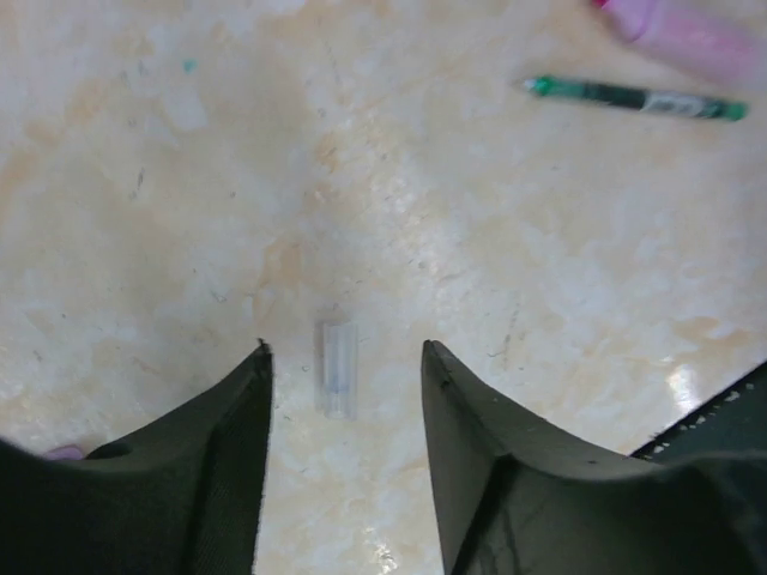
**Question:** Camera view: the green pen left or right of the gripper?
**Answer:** Right.

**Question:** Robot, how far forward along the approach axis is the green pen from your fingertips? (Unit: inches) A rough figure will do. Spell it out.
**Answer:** Five inches.

